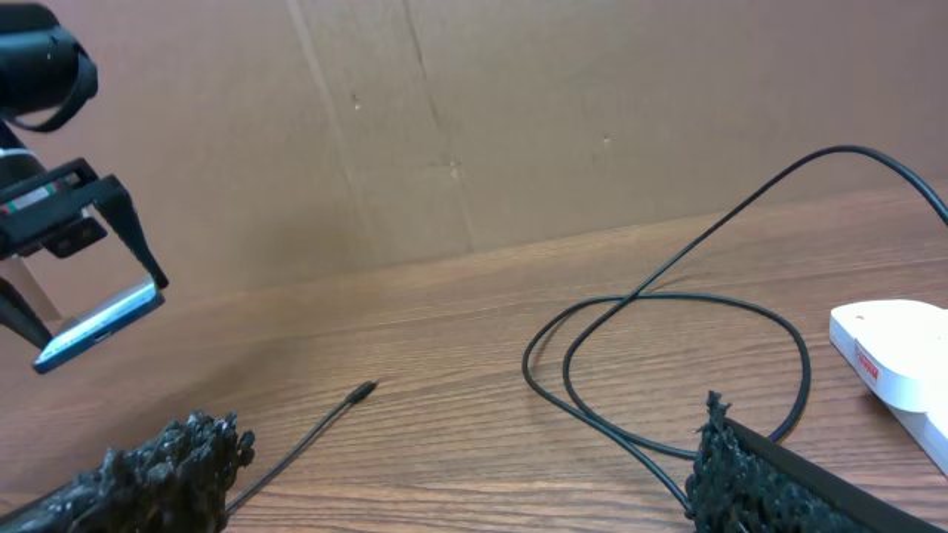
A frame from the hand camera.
The gripper's remaining advance to be level with the phone at (139, 298) is 196mm.
From the hand's current position, the phone at (139, 298) is to the left.
